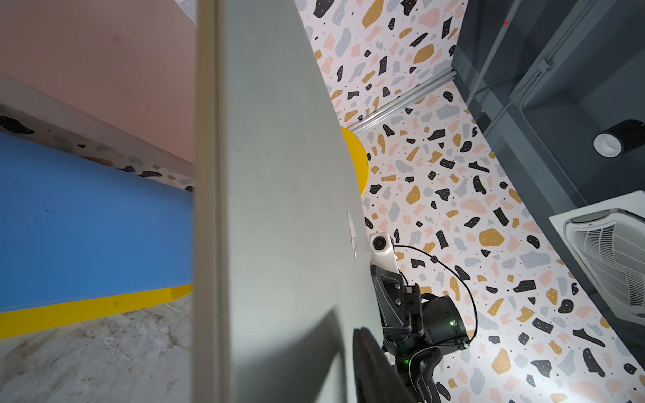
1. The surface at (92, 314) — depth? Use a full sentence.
Measured from the camera, the surface at (92, 314) is 38.3 cm away.
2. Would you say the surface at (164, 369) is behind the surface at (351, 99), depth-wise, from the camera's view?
No.
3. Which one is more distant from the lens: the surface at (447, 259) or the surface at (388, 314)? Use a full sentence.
Looking at the surface at (447, 259) and the surface at (388, 314), the one further back is the surface at (447, 259).
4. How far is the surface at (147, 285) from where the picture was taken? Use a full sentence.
The z-distance from the camera to the surface at (147, 285) is 35.3 cm.
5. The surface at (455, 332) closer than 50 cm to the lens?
Yes.
